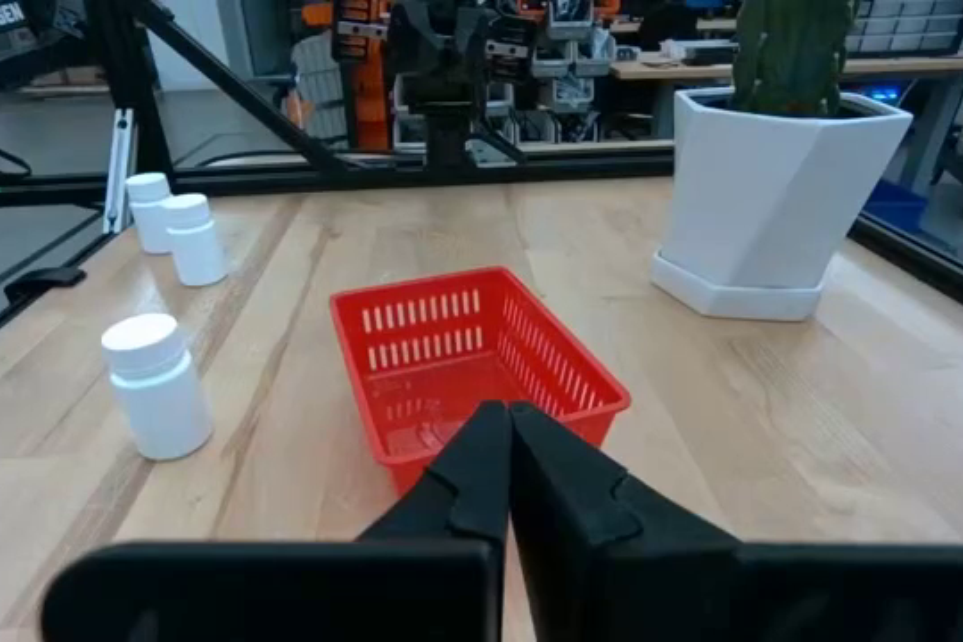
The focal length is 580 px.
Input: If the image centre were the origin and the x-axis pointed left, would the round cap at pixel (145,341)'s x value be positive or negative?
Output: positive
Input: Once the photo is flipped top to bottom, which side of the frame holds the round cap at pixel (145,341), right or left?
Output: left
